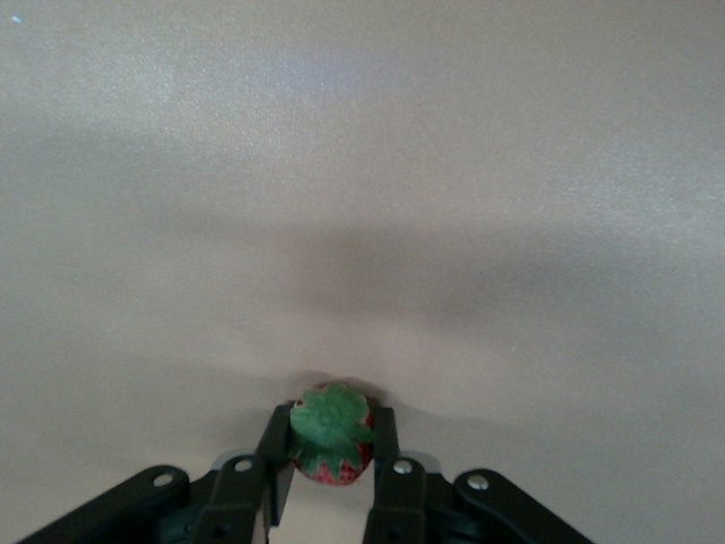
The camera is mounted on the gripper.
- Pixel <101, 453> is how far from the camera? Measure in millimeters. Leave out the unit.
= 166
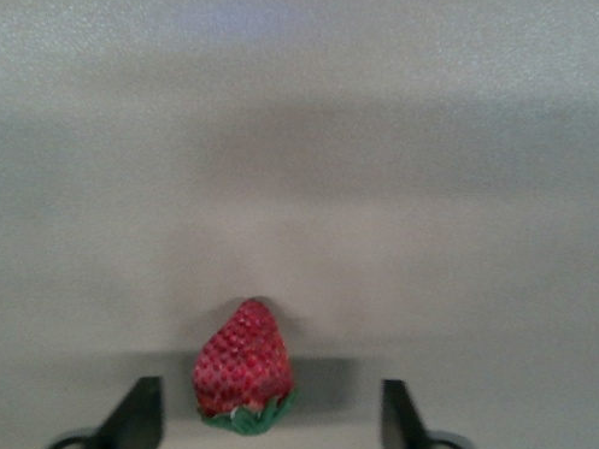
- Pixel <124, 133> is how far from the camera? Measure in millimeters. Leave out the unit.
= 138
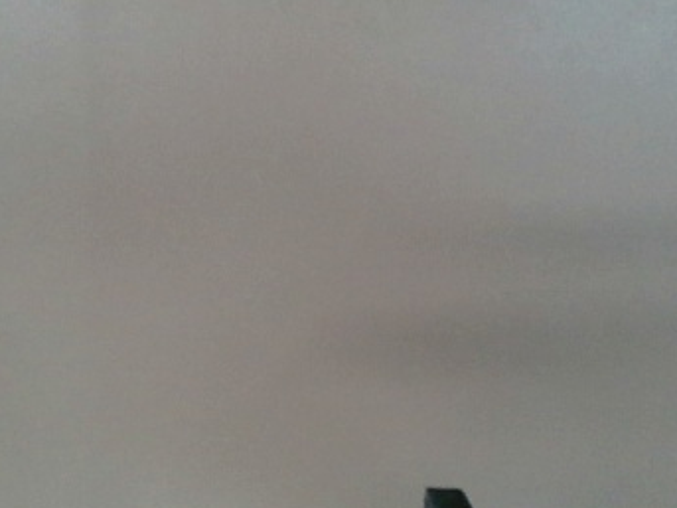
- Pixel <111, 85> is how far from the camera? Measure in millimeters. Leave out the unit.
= 536
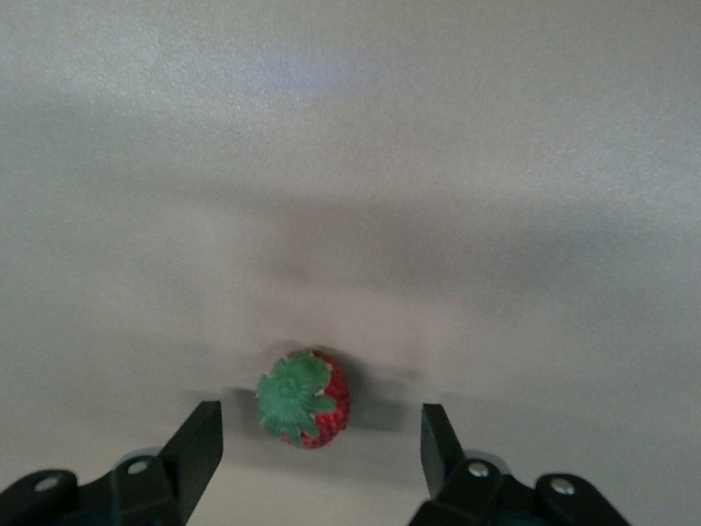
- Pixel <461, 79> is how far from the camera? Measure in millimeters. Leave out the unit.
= 132
